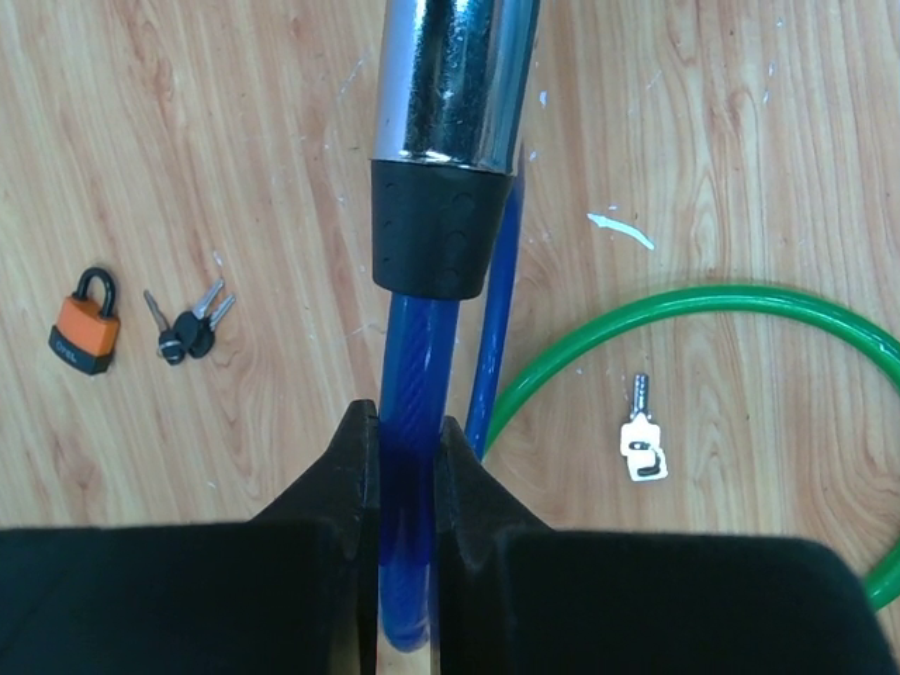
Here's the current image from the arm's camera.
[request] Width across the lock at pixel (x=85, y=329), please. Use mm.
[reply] Roughly 43 millimeters
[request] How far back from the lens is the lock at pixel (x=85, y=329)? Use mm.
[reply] Roughly 419 millimeters
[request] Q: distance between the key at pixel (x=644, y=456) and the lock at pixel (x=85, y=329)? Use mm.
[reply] Roughly 369 millimeters
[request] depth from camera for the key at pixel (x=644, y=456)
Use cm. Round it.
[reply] Roughly 30 centimeters
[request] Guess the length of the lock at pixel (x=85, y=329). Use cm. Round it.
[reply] Roughly 7 centimeters
